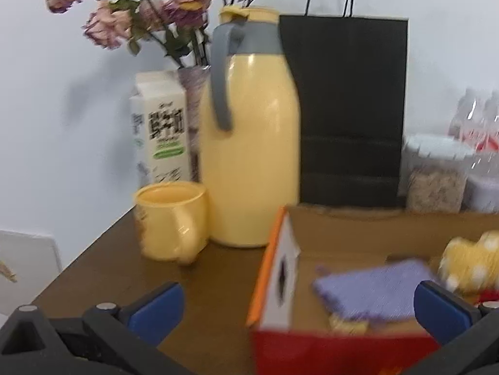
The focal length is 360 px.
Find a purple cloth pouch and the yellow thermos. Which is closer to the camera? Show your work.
Purple cloth pouch: at (370, 290), depth ≈ 36.8 cm
Yellow thermos: at (249, 157), depth ≈ 44.7 cm
Comparison: 36.8 < 44.7
Closer: purple cloth pouch
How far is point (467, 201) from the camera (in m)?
0.612
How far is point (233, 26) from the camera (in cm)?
38.0
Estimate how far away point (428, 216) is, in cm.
42.8
